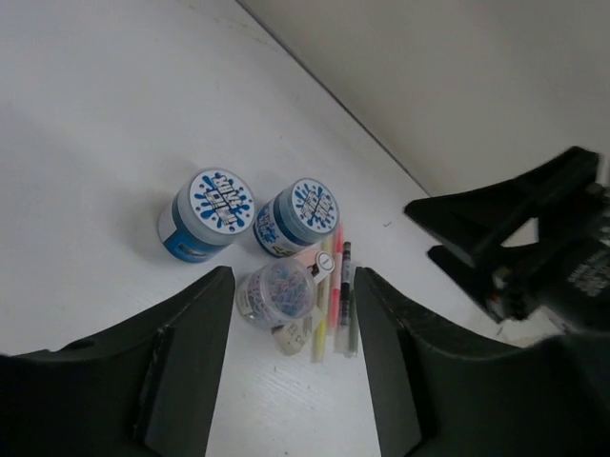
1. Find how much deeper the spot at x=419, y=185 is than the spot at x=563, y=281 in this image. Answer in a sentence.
The spot at x=419, y=185 is 464 mm farther back.
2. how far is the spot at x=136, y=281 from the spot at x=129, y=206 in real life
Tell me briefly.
Estimated: 68 mm.
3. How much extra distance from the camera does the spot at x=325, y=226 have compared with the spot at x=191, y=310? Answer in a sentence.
The spot at x=325, y=226 is farther by 276 mm.
